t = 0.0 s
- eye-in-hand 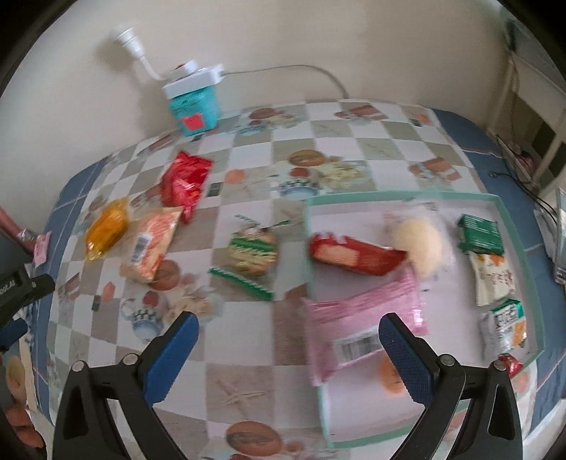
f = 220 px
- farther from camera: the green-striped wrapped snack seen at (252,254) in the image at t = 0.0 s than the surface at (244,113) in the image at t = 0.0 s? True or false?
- false
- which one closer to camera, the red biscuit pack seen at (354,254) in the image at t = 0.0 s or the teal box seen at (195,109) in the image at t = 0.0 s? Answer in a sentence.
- I'd say the red biscuit pack.
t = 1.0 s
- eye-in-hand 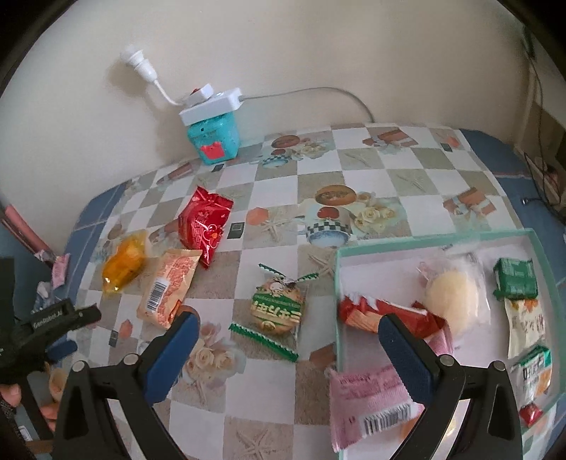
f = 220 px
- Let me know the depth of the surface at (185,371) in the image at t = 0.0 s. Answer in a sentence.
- I'd say 172 mm.
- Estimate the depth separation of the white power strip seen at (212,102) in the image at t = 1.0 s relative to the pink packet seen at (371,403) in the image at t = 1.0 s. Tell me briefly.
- 177 mm.
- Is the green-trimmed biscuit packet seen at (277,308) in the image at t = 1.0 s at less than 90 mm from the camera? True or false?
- false
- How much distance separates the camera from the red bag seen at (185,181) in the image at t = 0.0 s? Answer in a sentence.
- It's about 240 mm away.
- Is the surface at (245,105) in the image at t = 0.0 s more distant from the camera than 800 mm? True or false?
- false
